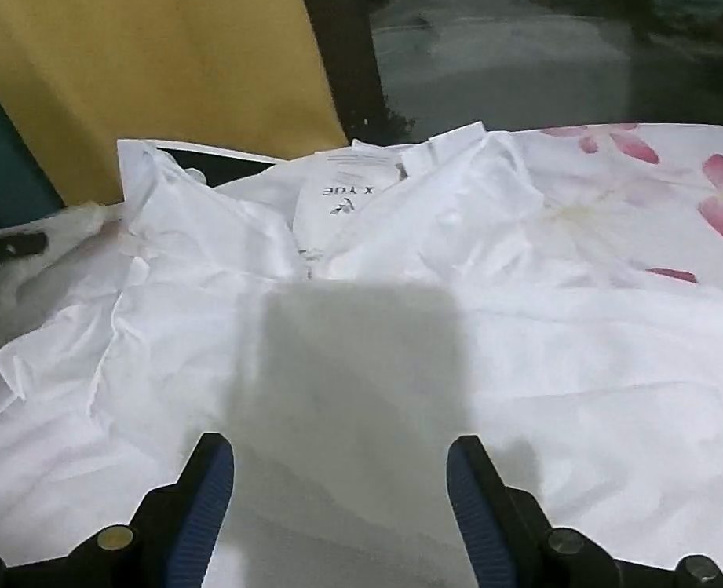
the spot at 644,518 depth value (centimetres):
14.3
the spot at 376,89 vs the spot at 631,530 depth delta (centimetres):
26.9
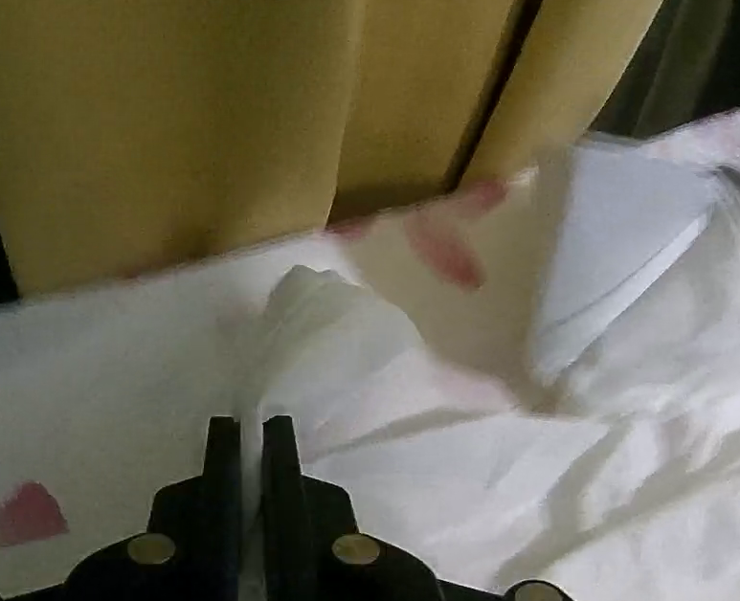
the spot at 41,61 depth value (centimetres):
11.2
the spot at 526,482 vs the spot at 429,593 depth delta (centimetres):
10.1
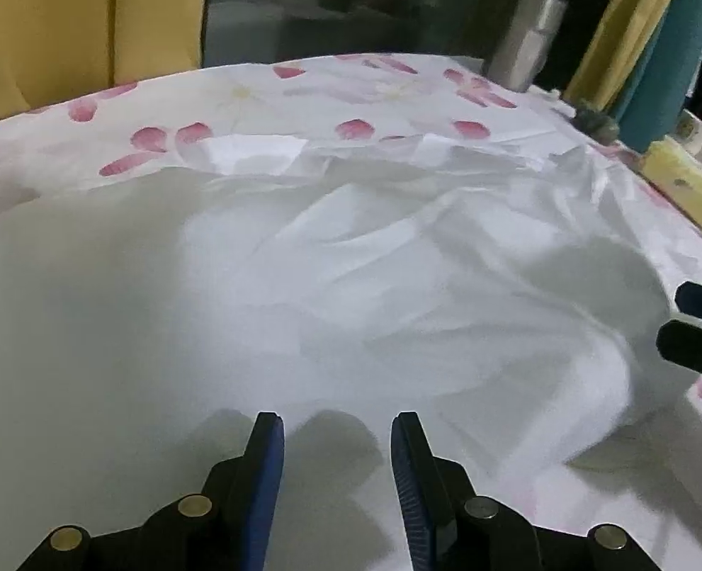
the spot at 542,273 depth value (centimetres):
18.9
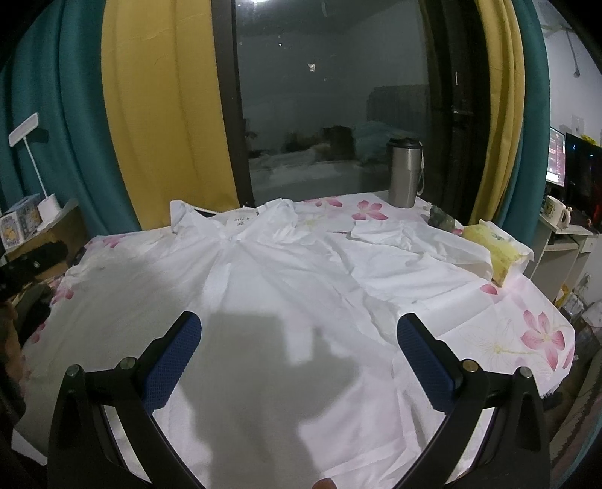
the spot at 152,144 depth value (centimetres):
40.3
